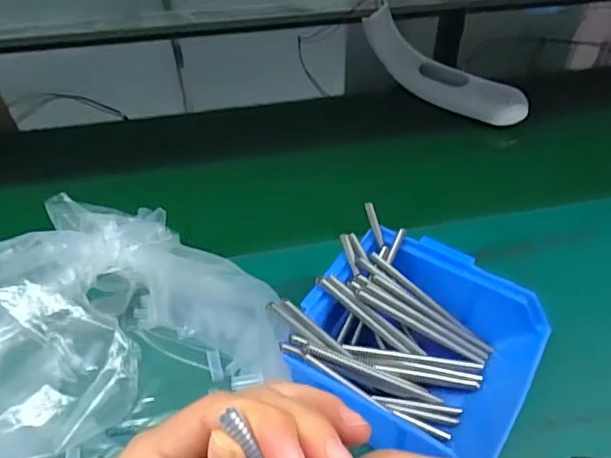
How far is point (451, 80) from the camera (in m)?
0.558
